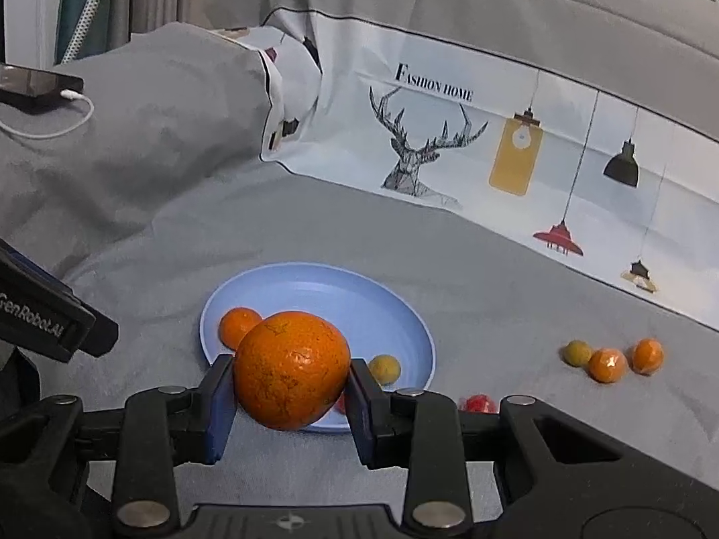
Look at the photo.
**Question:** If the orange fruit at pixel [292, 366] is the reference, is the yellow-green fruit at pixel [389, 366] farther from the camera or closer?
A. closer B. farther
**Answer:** B

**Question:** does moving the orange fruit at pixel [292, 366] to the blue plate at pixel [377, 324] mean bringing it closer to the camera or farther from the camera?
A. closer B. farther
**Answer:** B

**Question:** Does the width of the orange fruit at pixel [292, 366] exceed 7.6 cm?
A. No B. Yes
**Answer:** A

